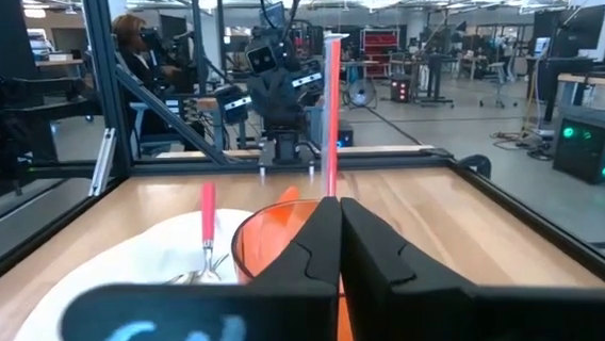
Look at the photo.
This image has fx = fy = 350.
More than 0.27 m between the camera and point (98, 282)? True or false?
True
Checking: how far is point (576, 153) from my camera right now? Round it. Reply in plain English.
2.89 m or so.
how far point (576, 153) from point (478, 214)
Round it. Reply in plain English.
I'd say 3.12 m.
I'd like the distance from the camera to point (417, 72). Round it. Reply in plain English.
Somewhere near 4.83 m.
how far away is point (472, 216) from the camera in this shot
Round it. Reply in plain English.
0.55 m, roughly.
